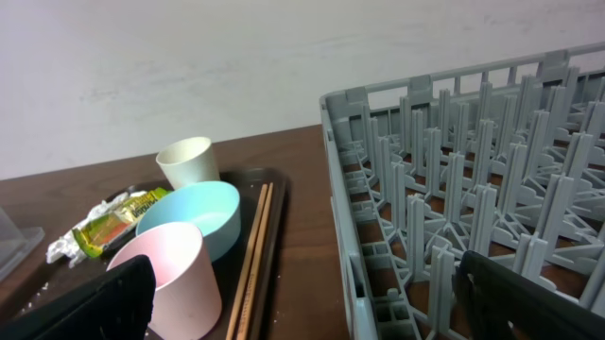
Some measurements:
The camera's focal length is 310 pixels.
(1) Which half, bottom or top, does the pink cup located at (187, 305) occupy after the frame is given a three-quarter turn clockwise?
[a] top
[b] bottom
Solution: b
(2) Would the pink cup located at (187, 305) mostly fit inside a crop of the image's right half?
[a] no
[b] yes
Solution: a
